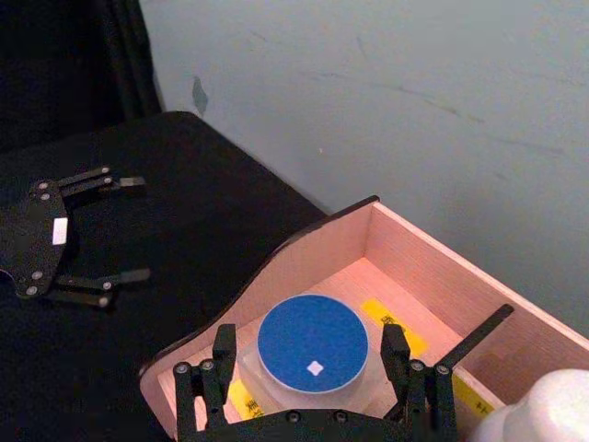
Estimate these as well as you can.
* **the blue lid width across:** 5.2 centimeters
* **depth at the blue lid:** 17.0 centimeters
